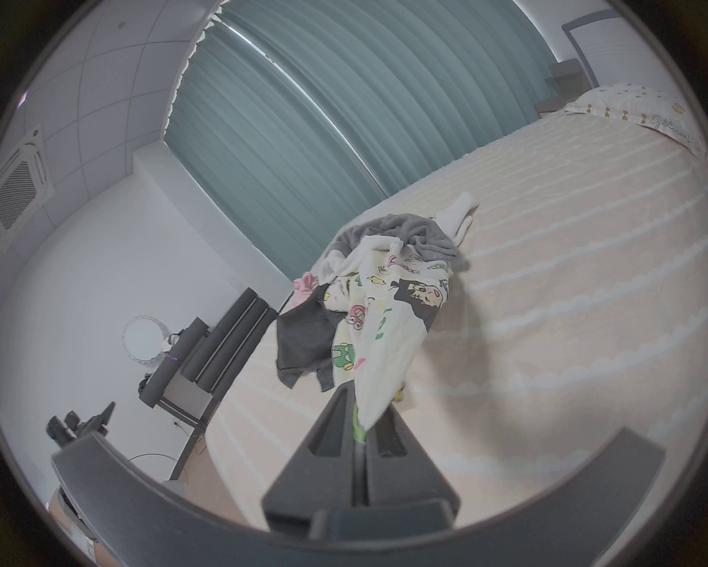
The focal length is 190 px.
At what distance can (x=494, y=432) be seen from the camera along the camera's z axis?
12.0 cm

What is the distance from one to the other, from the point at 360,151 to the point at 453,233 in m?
1.225

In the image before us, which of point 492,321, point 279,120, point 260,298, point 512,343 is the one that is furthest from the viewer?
point 260,298

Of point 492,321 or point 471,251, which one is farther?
point 471,251

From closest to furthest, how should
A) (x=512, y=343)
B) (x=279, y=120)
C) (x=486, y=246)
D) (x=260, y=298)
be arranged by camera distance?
(x=512, y=343), (x=486, y=246), (x=279, y=120), (x=260, y=298)

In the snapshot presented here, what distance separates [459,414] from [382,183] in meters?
1.495

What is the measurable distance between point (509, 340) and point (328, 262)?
355 mm

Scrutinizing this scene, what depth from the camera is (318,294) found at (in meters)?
0.439

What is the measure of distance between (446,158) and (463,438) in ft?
4.837

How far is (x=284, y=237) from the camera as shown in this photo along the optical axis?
2014mm

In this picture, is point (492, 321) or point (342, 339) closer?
point (492, 321)

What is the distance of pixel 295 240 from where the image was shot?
200.4cm

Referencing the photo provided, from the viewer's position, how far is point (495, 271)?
0.813ft

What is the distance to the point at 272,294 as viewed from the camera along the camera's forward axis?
2277 millimetres

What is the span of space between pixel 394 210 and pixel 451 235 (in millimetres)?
539

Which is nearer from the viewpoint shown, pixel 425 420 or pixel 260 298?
pixel 425 420

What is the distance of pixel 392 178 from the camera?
1.300 m

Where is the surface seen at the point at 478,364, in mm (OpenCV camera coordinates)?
(139, 90, 180)

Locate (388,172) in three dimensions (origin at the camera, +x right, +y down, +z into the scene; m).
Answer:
(0.257, -0.823, 1.275)

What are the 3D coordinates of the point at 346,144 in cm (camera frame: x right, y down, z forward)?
(-5.0, -102.5, 121.0)

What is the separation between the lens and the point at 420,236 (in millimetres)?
333

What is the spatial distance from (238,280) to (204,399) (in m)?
1.348

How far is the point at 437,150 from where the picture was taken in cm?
106.2
